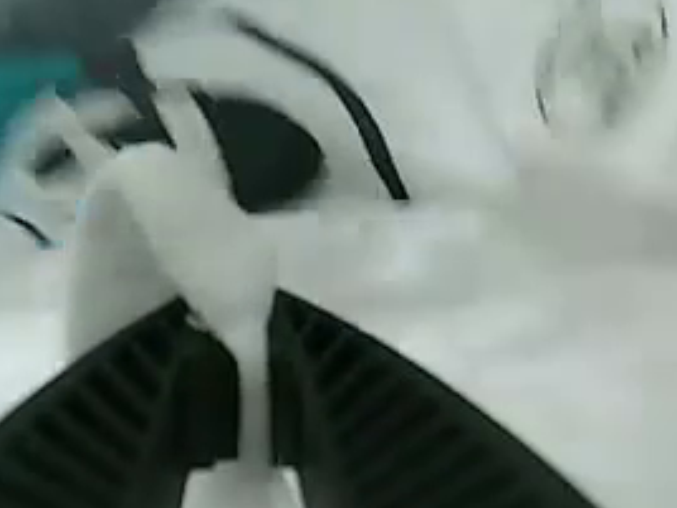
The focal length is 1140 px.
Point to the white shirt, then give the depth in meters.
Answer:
(597,170), 0.238 meters

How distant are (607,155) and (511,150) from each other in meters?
0.020

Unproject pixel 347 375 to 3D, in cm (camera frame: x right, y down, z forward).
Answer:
(0.1, 1.2, 11.9)

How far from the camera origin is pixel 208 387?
125mm

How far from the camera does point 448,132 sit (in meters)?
0.235

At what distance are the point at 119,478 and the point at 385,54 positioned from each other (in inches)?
5.86

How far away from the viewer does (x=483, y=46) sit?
237 mm

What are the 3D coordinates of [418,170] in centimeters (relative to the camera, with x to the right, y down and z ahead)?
(1.6, -1.7, 23.4)

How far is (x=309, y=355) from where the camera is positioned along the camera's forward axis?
0.124 m

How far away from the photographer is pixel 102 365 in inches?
4.57

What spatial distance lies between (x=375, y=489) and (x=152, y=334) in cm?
3.4

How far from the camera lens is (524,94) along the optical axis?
0.781ft

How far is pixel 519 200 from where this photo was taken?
0.776ft

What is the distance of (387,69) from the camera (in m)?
0.235
